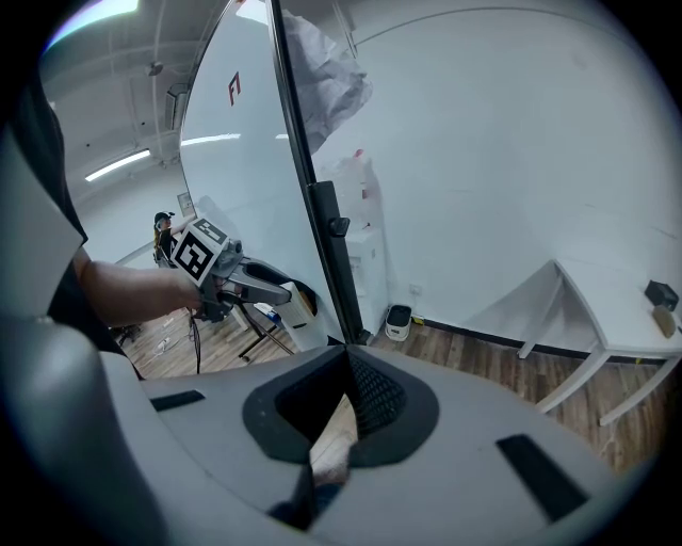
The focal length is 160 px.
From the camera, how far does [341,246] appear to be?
216 mm

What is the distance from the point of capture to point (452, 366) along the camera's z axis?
887 mm

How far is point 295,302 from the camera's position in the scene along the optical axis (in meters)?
0.275

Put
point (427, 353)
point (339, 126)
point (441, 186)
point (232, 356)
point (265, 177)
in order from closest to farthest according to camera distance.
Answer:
point (339, 126)
point (265, 177)
point (441, 186)
point (427, 353)
point (232, 356)

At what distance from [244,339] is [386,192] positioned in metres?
1.922

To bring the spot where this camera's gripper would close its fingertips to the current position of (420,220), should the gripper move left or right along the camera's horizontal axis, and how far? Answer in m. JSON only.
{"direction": "right", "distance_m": 0.483}

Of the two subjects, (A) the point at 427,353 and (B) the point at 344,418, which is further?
(A) the point at 427,353

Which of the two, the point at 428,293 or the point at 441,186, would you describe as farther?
the point at 428,293

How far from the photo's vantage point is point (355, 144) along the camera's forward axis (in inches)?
34.85

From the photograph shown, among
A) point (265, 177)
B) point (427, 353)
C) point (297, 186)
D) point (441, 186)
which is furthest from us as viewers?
point (427, 353)

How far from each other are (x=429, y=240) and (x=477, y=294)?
50.0 centimetres

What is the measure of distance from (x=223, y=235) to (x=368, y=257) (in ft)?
2.804

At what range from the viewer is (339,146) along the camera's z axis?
93.7cm

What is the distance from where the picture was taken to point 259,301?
23.3cm

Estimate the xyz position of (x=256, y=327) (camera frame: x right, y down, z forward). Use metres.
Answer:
(-0.794, 0.535, 1.319)

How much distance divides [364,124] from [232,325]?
237.5cm

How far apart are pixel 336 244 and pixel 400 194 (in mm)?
895

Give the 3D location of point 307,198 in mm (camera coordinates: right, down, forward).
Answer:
(-45, -90, 192)

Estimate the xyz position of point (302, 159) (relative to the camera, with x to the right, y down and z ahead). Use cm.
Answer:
(-5.0, -13.6, 17.3)

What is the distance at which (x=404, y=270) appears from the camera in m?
1.125

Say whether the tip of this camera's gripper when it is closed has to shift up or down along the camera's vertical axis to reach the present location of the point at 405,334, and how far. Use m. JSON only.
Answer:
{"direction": "down", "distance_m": 0.442}

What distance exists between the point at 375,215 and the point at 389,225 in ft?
0.381

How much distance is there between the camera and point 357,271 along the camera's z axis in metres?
1.012

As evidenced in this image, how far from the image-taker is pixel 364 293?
41.87 inches

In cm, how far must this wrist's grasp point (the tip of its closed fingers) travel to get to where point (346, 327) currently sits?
18.0

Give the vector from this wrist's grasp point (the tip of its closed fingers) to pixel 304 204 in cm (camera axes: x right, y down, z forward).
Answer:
(-4.8, -14.6, 10.9)

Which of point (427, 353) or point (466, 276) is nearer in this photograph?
point (466, 276)
